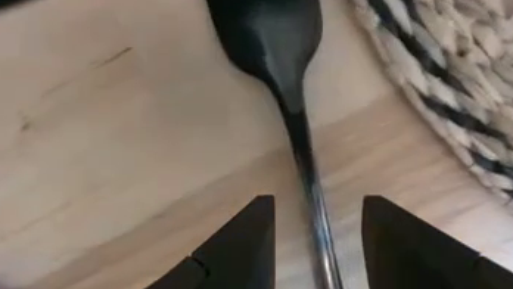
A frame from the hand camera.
> In the image, to move the handle at <319, 254> to the dark metal fork at <264, 8>, is the direction down or up?
up
> To avoid the dark metal fork at <264, 8>, does the gripper go right or left?
right
